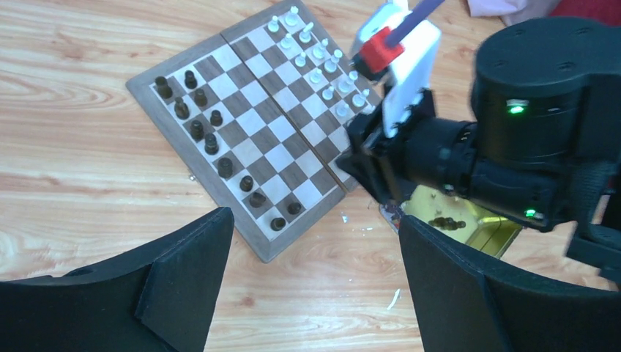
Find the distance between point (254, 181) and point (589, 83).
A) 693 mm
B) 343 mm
B) 343 mm
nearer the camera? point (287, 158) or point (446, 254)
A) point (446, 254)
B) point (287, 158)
A) point (446, 254)
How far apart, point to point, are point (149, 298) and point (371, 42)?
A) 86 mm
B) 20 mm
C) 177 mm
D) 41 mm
C) 177 mm
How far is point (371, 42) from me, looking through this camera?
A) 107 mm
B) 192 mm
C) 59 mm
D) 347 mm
B) 192 mm
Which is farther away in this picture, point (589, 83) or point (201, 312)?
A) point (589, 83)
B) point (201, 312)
A) point (589, 83)
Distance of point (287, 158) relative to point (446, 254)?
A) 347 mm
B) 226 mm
A) 347 mm
